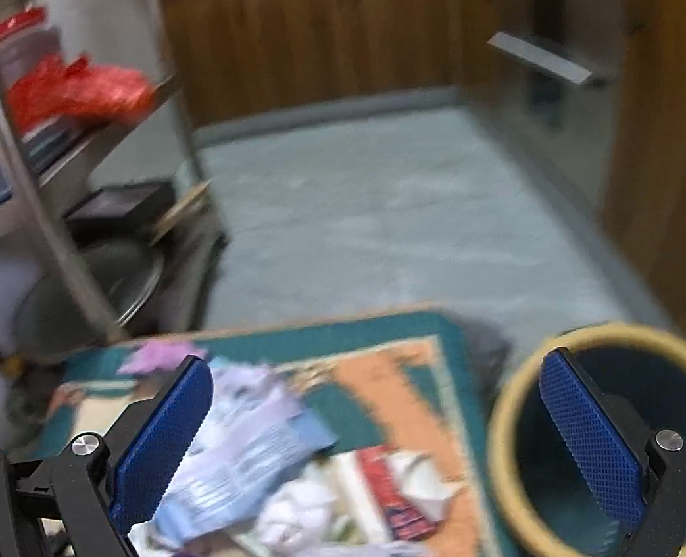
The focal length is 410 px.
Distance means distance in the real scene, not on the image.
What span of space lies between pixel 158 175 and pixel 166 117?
28.9cm

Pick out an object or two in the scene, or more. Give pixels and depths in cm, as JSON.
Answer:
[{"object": "red box", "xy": [392, 498], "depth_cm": 28.4}, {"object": "packet", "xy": [239, 461], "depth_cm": 30.2}]

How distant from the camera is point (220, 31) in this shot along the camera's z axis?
1.337 m

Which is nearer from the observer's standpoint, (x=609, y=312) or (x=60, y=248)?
(x=60, y=248)

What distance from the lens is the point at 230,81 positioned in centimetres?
148.3

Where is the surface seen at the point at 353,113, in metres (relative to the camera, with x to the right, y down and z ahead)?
(0.037, -0.688, 1.598)

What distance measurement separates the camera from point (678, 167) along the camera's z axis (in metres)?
0.423

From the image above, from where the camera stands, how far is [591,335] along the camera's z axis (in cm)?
34.7

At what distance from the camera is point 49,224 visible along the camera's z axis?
1.220 feet

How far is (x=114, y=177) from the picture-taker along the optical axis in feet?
3.459

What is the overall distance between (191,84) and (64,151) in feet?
4.105

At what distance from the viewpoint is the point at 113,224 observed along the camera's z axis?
0.744 metres

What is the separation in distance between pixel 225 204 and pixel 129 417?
1.224 metres

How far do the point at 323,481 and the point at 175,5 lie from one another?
1681mm

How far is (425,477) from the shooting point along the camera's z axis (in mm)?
290

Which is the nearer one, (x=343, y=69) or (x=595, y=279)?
(x=595, y=279)

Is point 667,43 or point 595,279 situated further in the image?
point 595,279

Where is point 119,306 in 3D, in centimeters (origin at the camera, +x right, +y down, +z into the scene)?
(-34.2, 4.9, 55.3)
